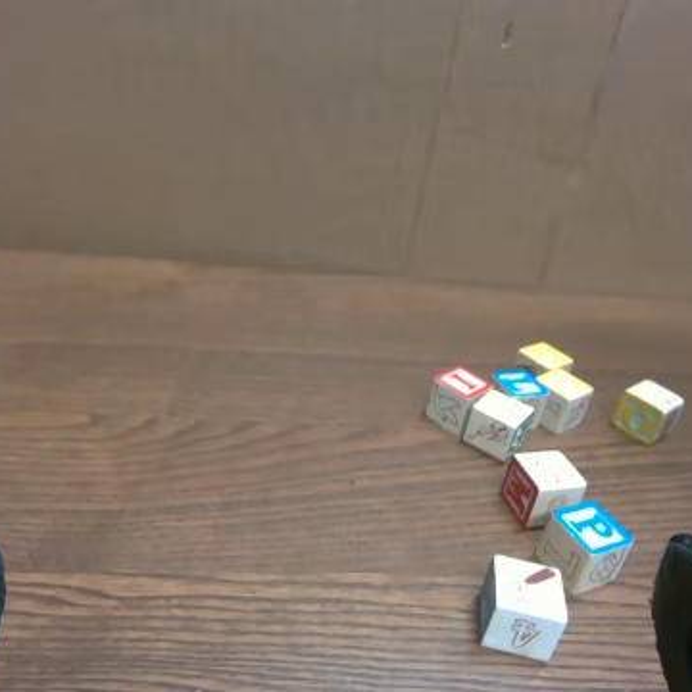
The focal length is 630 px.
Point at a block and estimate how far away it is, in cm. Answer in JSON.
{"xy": [523, 616], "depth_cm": 26.3}
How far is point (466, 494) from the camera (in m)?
0.36
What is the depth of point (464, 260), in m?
0.63
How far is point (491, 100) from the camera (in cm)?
55.8
